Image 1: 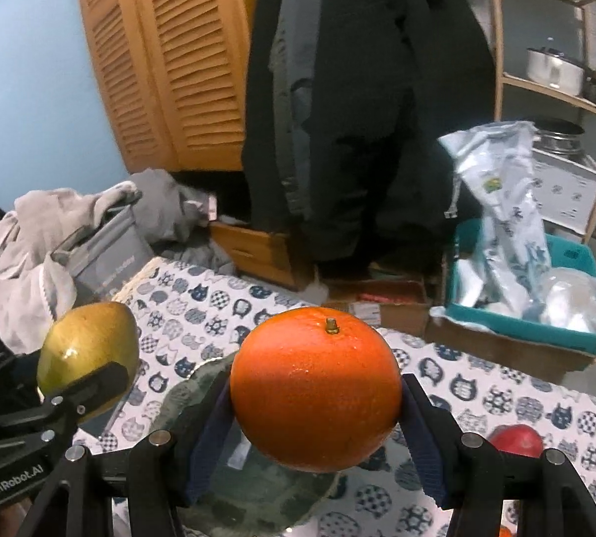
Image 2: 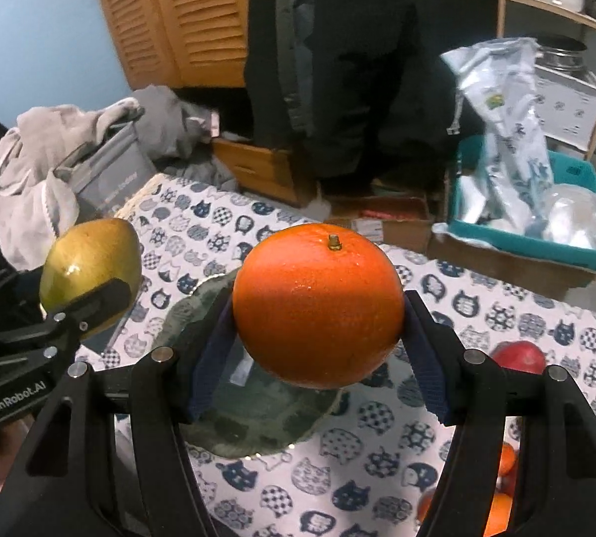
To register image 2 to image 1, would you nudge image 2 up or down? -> down
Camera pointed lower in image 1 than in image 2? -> no
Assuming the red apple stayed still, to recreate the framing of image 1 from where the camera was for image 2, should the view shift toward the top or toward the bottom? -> toward the top
